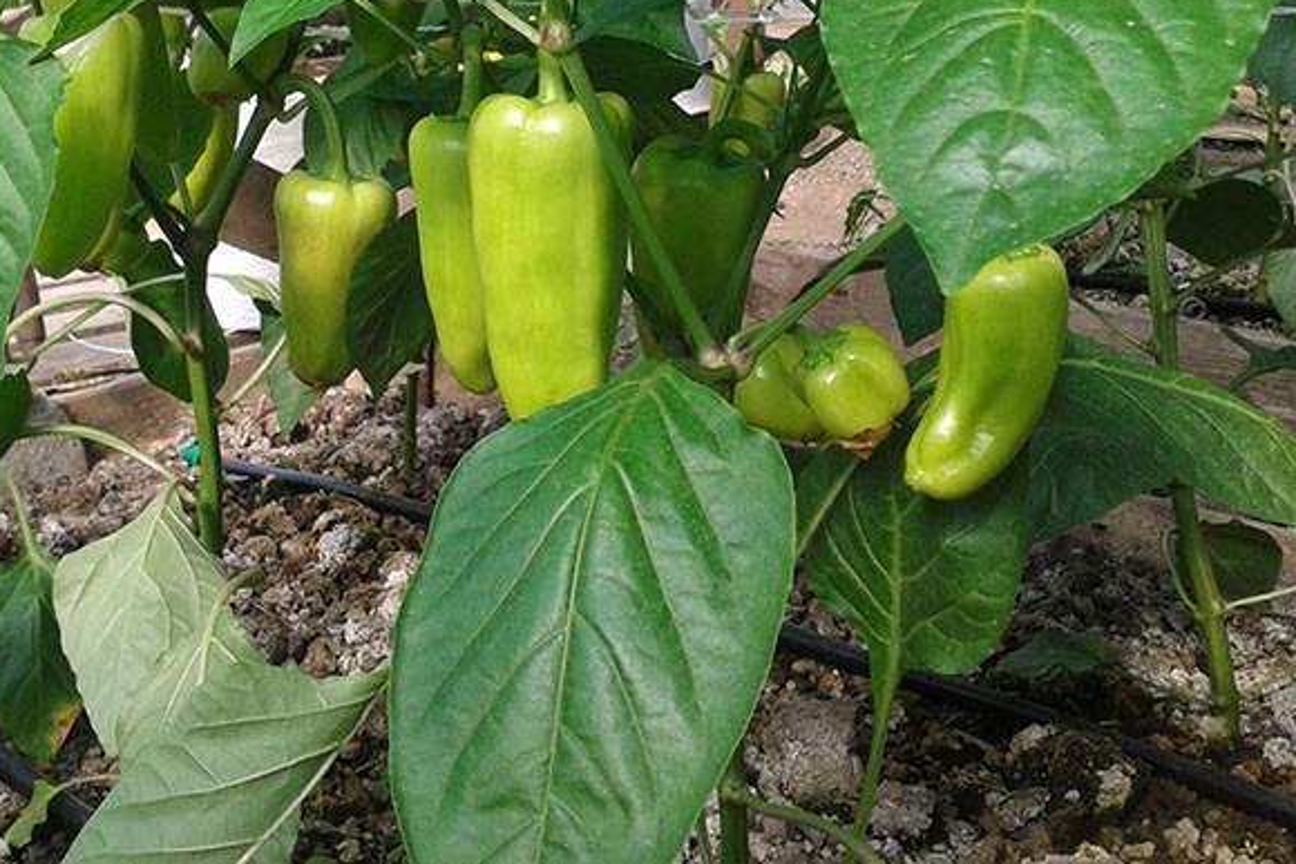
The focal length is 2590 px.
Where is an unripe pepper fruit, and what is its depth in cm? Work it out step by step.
Position in the image: (450, 233)
Endpoints: (468, 32), (468, 389)
Size in the image = 389 - 32 = 357 px
Actual size ≈ 13.0 cm
Distance from the camera = focal length × actual size / size in the image = 2590 × 13.0 / 357 = 94.3 cm
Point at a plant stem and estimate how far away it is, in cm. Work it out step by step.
Position in the image: (1187, 496)
Endpoints: (1147, 202), (1232, 742)
Size in the image = √((1232 - 1147)² + (742 - 202)²) = 547 px
Actual size ≈ 23.7 cm
Distance from the camera = focal length × actual size / size in the image = 2590 × 23.7 / 547 = 112.2 cm
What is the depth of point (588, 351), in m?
0.879
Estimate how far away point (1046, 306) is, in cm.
85.4
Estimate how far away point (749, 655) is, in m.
0.757
